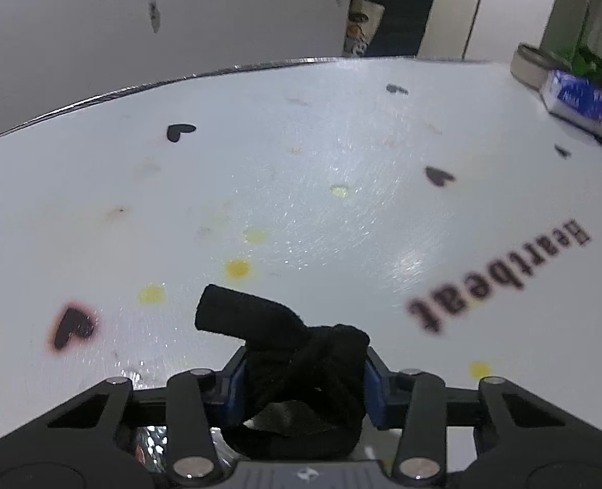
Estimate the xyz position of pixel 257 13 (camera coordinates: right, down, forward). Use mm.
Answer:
(-120, -633, 904)

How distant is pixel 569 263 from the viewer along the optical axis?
0.250 meters

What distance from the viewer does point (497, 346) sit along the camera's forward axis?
0.644ft

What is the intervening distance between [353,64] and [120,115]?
295mm

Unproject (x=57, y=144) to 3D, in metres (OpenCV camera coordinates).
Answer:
(-0.223, -0.094, 0.292)

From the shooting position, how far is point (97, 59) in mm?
786

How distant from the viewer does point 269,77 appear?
0.403 meters

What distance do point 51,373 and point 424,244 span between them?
0.238 m

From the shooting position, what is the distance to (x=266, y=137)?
31.5cm

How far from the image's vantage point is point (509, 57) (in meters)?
1.551

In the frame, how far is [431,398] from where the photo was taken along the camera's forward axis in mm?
83

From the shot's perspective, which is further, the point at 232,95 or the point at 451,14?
the point at 451,14

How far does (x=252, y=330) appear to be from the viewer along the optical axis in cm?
13.1

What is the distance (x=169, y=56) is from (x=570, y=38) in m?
1.863

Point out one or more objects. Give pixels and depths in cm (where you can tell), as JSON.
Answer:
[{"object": "glossy white table", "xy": [358, 179], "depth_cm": 28.6}, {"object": "knotted black cloth band", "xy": [296, 365]}]

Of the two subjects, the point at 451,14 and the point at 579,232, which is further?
the point at 451,14

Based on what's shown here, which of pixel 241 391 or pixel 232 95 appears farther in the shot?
pixel 232 95

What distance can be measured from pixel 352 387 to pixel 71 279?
0.569 feet
